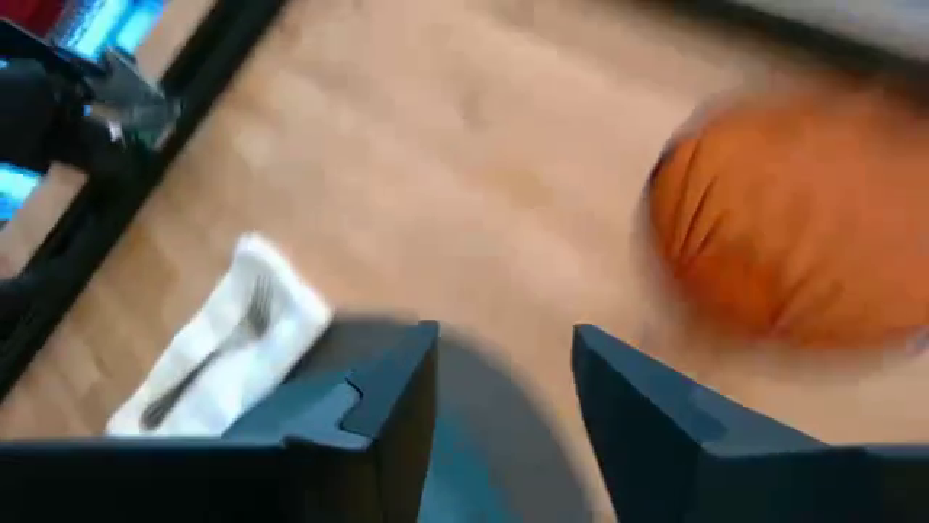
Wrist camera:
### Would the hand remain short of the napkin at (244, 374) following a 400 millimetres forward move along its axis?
No

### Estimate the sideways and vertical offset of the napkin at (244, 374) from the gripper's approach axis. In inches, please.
7.7 inches left, 6.7 inches down

